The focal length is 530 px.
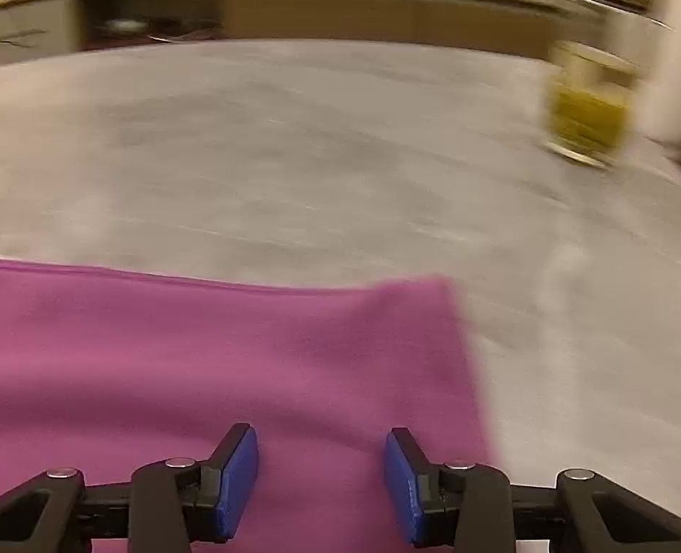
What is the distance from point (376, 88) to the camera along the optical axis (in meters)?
0.44

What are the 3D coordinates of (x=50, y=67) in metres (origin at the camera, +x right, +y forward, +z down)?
(-0.324, 0.517, -0.243)

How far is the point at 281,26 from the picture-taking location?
4.677ft

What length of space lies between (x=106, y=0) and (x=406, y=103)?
5.371ft

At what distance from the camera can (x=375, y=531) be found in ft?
0.41

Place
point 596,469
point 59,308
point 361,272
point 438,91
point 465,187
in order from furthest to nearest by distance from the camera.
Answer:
1. point 438,91
2. point 465,187
3. point 361,272
4. point 59,308
5. point 596,469

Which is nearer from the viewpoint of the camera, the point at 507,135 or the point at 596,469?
the point at 596,469

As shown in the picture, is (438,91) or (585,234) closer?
(585,234)

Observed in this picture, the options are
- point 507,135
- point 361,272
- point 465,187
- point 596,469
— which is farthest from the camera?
point 507,135

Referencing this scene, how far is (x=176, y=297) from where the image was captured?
20.3 centimetres

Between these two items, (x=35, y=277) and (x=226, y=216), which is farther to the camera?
(x=226, y=216)

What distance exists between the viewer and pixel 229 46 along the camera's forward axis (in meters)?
0.54

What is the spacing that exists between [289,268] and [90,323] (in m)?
0.09

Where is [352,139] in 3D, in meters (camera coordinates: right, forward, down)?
(0.008, 0.356, -0.092)

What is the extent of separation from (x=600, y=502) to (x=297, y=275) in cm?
17.9

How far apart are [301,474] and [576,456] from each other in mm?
101

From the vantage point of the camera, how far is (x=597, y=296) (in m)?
0.24

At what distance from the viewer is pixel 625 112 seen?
33.2 cm

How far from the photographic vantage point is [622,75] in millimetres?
317

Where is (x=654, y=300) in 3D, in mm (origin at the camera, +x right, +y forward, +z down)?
(159, 241, 10)

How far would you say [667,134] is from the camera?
4.868ft

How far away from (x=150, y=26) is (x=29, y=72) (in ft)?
4.11

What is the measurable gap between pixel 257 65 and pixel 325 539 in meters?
0.45
